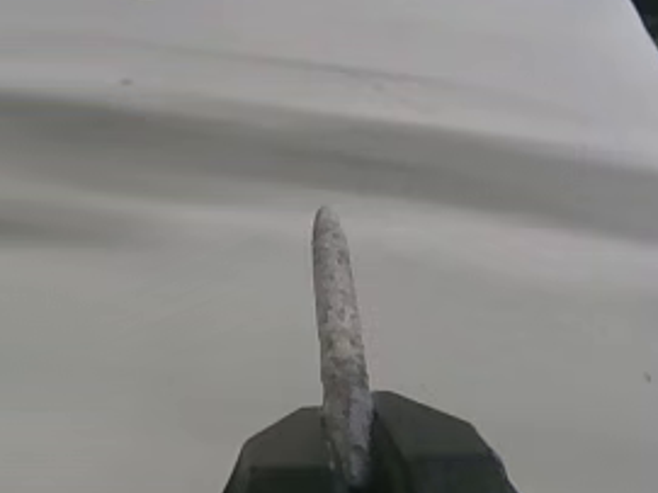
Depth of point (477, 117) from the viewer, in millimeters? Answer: 338
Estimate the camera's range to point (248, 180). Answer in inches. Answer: 10.5
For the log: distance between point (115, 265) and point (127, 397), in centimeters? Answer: 4.8
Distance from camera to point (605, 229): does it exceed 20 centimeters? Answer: yes
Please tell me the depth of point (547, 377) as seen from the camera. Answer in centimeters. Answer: 20.1
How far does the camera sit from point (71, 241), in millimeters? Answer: 224
